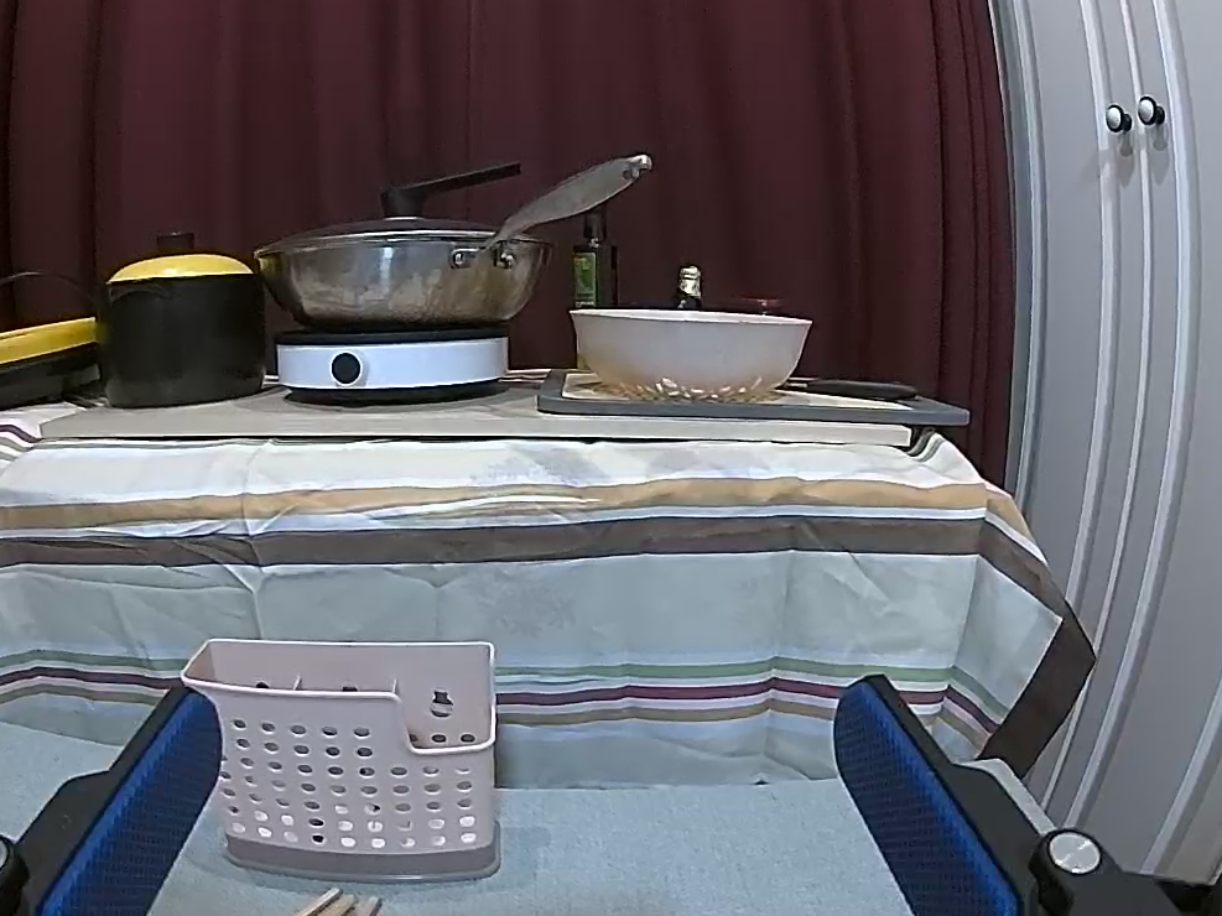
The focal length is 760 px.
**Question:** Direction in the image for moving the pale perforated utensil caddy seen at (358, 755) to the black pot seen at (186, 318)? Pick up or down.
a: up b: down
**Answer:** a

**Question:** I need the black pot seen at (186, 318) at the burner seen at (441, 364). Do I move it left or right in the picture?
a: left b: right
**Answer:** b

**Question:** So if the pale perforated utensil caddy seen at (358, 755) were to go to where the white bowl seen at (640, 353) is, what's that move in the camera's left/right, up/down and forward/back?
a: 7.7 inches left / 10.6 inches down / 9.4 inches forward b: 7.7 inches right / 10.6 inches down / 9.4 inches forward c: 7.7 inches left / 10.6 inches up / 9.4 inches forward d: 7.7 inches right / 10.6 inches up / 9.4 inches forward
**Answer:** d

